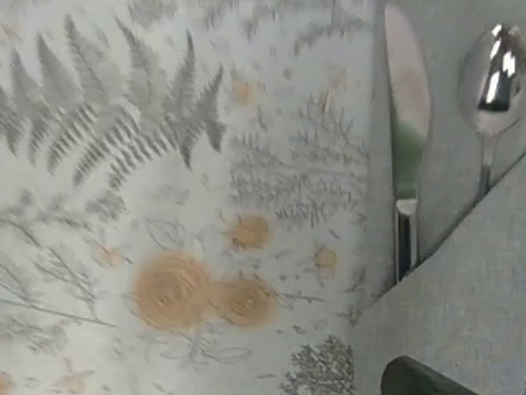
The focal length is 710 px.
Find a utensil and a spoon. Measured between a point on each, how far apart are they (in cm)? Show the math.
Utensil: pixel (407, 81), depth ~ 39.7 cm
Spoon: pixel (494, 84), depth ~ 38.2 cm
Offset across the image ~ 4.3 cm
Depth offset = 39.7 - 38.2 = 1.5 cm
Distance = sqrt(offset across the image**2 + depth offset**2) = sqrt(4.3**2 + 1.5**2) = 4.6 cm
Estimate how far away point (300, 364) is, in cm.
39.8
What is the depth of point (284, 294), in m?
0.40
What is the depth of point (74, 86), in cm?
41.6
